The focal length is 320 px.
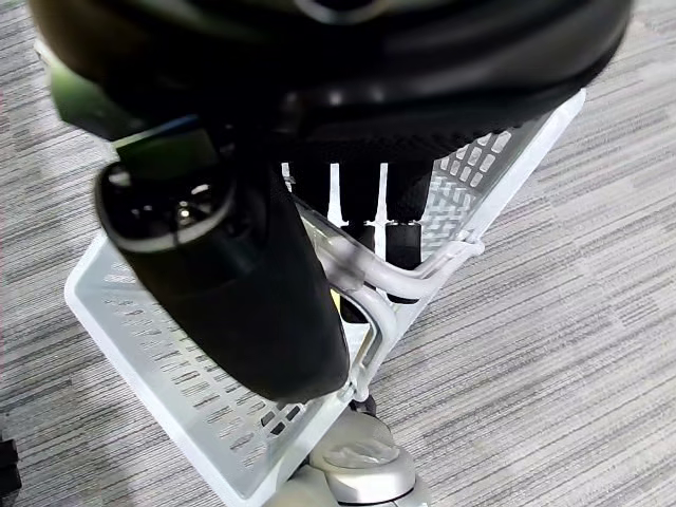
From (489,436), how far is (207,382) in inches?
20.05

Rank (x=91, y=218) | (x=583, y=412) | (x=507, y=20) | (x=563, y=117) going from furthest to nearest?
(x=91, y=218) > (x=583, y=412) > (x=563, y=117) > (x=507, y=20)

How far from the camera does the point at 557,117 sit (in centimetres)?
20.7

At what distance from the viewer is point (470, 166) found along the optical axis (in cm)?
29.6

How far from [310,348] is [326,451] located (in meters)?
0.211

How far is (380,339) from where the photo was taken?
0.144m

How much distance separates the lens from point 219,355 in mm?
61

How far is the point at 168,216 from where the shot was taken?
0.155 ft

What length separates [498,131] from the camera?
0.061m

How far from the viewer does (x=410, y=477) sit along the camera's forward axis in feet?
0.792

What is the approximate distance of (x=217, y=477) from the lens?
0.211m

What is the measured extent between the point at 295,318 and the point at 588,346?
71.7 cm

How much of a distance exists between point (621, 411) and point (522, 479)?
21.9 centimetres

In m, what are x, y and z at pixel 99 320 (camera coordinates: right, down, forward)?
(-0.197, 0.048, 0.265)

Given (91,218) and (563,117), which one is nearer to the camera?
(563,117)

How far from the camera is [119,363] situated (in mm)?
250

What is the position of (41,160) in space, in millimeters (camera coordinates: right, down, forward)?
(-616, -213, 662)

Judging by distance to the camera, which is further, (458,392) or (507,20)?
(458,392)

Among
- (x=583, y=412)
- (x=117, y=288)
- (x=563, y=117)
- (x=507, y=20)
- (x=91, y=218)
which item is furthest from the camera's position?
(x=91, y=218)

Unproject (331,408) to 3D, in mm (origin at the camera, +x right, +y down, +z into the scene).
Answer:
(-4, 111, 243)

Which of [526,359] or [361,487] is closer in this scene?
[361,487]

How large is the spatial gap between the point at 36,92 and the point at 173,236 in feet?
3.228

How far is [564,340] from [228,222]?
70.8cm
